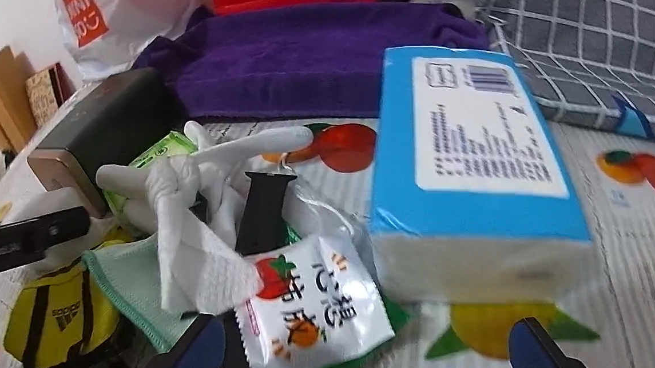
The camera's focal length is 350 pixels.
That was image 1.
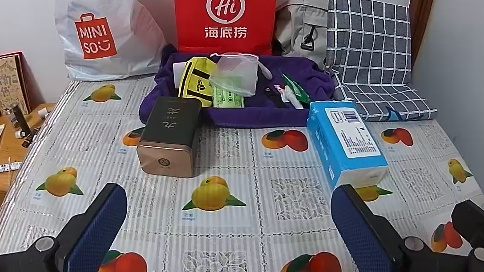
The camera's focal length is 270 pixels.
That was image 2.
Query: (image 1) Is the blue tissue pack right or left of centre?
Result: right
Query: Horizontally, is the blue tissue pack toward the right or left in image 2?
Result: right
